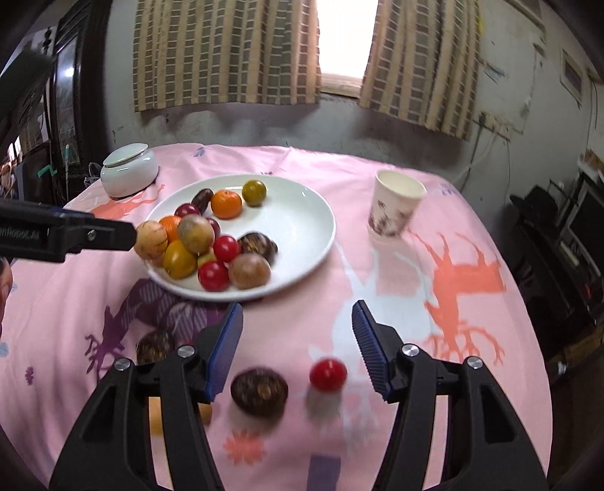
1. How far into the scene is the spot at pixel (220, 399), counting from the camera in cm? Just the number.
15.3
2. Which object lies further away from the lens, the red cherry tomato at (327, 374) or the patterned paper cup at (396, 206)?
patterned paper cup
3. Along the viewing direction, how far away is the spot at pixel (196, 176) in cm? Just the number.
40.8
